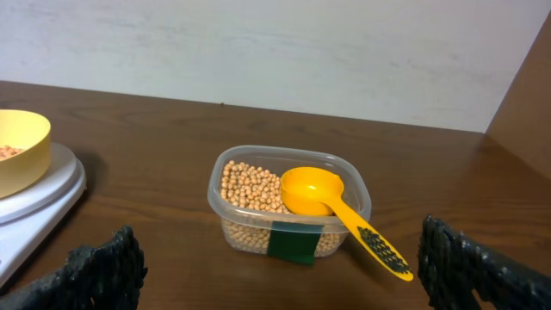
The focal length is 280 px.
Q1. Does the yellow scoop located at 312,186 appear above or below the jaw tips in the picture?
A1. above

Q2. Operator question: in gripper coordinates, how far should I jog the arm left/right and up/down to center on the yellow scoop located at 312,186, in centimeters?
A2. 4.1 cm right, then 8.3 cm down

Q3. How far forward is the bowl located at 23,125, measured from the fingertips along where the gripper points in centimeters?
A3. about 21.8 cm

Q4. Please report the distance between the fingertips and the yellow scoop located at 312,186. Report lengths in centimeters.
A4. about 20.5 cm

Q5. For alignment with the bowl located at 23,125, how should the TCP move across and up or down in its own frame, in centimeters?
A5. 27.7 cm left, then 2.8 cm down

